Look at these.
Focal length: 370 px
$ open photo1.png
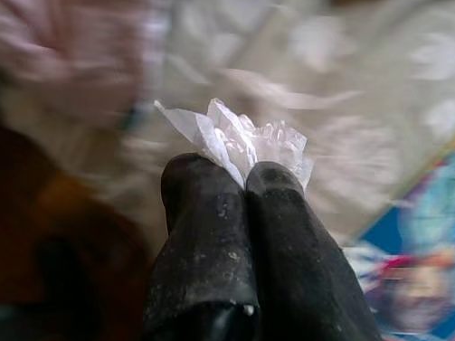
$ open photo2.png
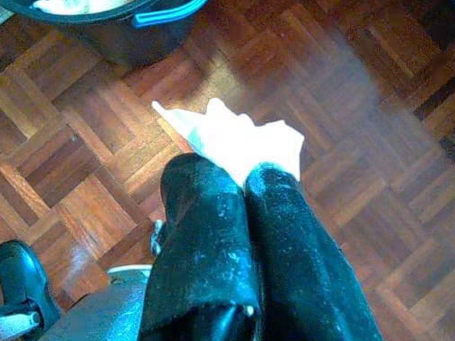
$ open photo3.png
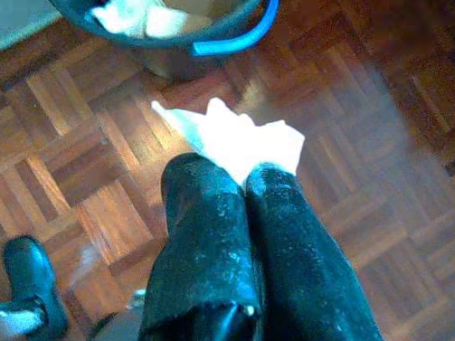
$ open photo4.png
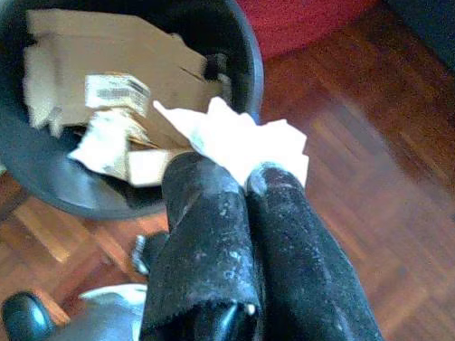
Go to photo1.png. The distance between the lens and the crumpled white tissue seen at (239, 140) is 3.8 inches.
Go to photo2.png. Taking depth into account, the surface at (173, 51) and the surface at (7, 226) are 17.3 inches apart.
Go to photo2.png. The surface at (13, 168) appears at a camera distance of 25.6 inches.
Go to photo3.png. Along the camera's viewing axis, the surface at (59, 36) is 25.7 inches out.
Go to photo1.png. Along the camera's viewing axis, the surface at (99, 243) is 33.6 inches out.
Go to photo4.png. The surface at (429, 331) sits 25.8 inches from the camera.
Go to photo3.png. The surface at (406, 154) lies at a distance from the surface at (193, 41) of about 19.1 inches.
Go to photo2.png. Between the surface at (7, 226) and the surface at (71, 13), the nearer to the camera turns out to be the surface at (71, 13).
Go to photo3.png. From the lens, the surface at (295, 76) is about 26.4 inches away.
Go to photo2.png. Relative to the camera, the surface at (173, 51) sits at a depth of 25.6 inches.
